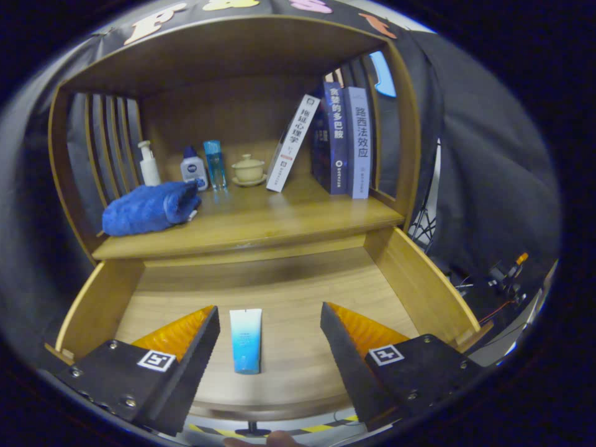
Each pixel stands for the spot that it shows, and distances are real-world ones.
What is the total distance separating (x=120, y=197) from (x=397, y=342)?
0.499m

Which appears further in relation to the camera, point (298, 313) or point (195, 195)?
point (195, 195)

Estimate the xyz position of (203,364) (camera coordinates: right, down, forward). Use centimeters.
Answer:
(-4.9, 9.1, 7.7)

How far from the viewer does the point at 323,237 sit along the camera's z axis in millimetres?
283

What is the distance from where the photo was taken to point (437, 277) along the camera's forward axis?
20.8 cm

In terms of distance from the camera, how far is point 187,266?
14.58 inches

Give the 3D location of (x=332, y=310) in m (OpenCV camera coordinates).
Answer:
(0.026, 0.069, 0.130)

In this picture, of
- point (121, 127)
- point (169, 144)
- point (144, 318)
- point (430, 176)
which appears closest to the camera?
point (144, 318)

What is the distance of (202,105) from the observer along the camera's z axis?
41.4 cm

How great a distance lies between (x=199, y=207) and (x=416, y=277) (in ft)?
1.339

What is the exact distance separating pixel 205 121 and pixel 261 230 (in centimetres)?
41.2

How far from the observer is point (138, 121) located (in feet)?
1.167

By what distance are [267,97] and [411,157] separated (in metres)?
0.416

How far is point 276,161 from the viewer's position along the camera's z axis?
39.3 centimetres

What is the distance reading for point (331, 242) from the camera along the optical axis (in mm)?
405

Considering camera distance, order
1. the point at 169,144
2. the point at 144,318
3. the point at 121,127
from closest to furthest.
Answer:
the point at 144,318, the point at 121,127, the point at 169,144

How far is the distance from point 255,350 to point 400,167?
1.197 ft

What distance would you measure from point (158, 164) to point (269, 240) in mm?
460

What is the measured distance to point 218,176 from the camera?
45.9cm

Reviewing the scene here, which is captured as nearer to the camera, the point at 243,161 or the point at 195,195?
the point at 195,195

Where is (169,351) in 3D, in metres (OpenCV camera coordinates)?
(-0.060, 0.072, 0.064)

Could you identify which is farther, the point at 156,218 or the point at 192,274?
the point at 192,274

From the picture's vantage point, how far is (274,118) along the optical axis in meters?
0.483
